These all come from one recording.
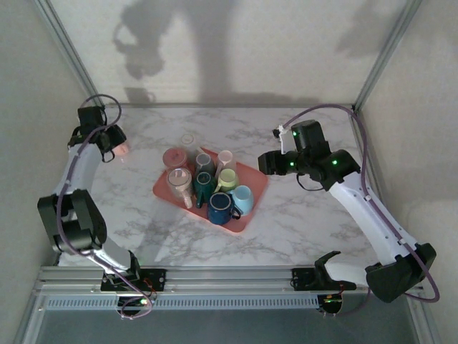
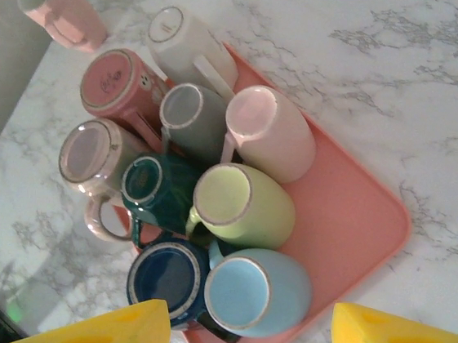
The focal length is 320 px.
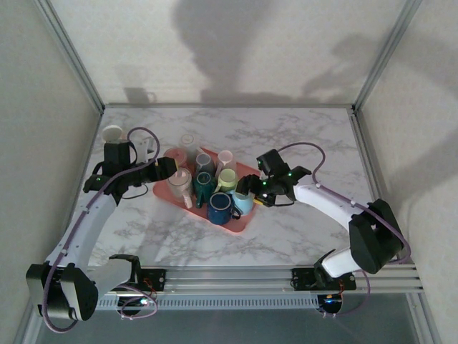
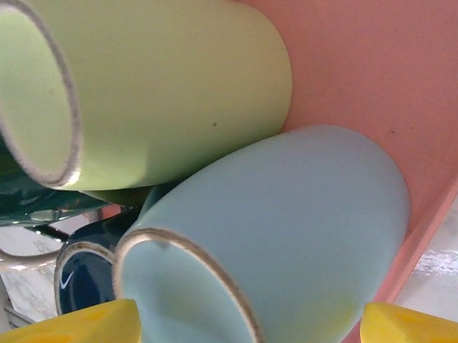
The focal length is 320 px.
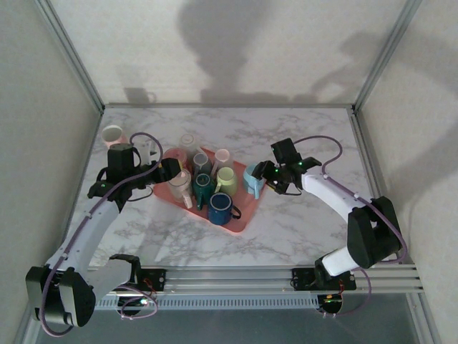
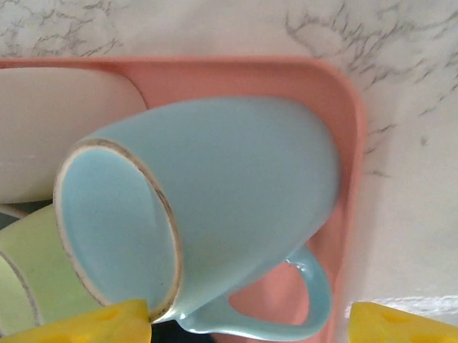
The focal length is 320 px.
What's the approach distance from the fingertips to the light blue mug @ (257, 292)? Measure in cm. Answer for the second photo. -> 12.3
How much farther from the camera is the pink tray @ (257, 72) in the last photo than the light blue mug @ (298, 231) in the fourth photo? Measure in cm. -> 8.5
